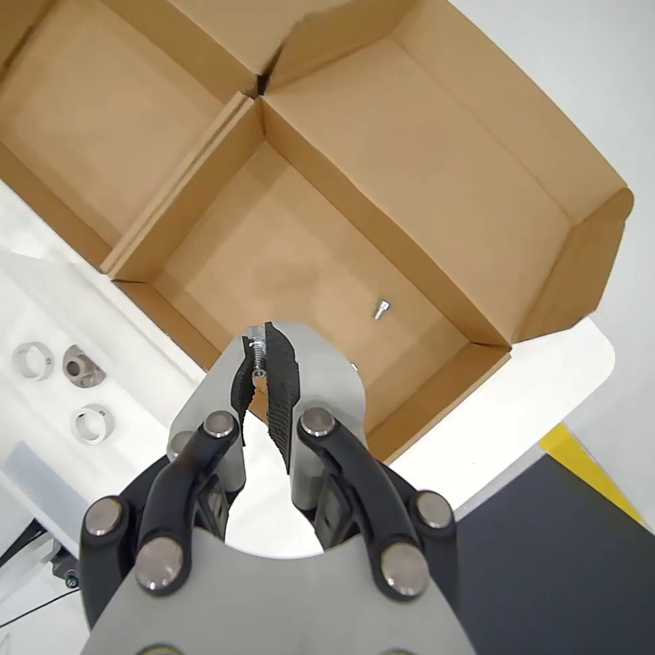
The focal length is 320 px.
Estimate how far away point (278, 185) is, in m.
0.340
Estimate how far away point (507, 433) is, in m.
0.349
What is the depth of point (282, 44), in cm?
26.2
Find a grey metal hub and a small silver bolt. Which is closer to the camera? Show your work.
Grey metal hub: pixel (80, 366), depth ≈ 37.6 cm
Small silver bolt: pixel (380, 309), depth ≈ 33.5 cm
Compare the depths: 33.5 < 37.6
Closer to the camera: small silver bolt
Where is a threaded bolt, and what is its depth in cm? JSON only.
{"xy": [256, 353], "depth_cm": 12.6}
